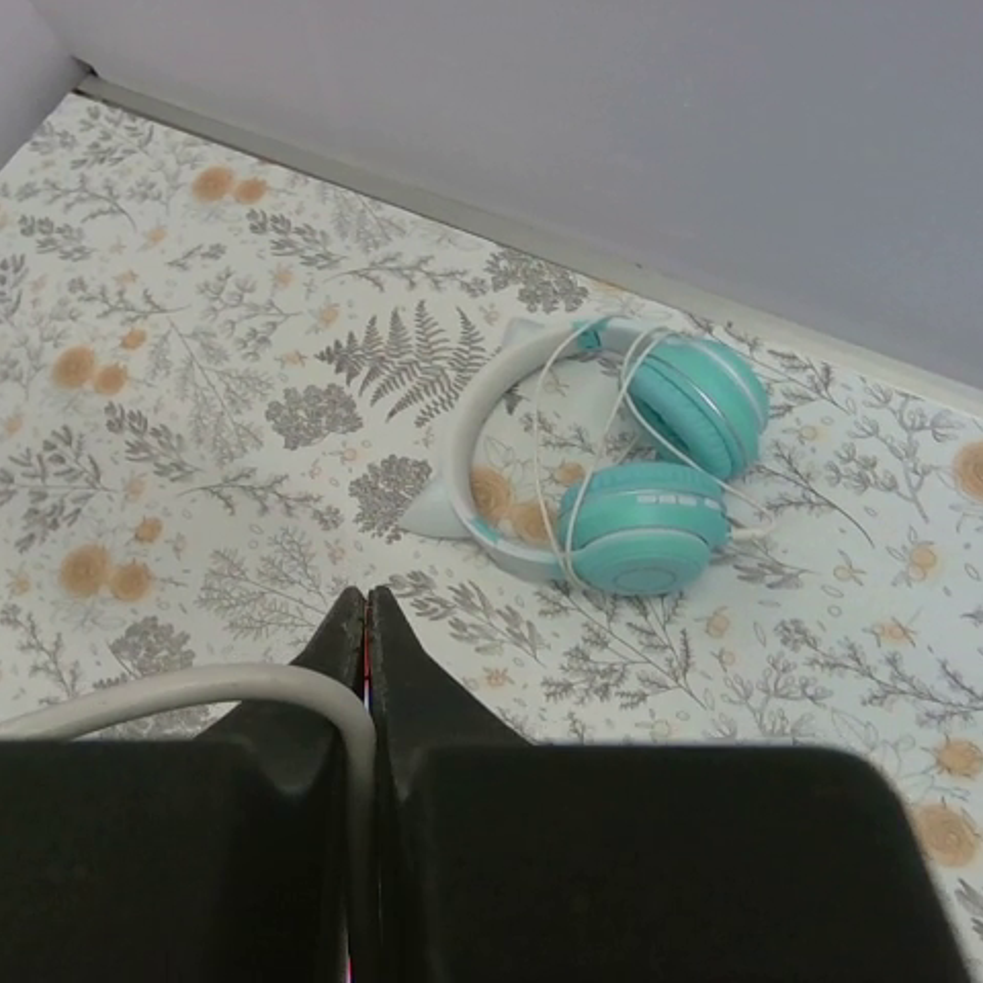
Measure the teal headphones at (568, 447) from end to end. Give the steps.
True size ≈ 17.1 cm
Edges: (452, 428), (735, 475)
Size in the image = √((735 − 452)² + (475 − 428)²) = 287 px
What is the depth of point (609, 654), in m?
0.467
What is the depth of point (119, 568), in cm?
57.4
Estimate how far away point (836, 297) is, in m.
0.496
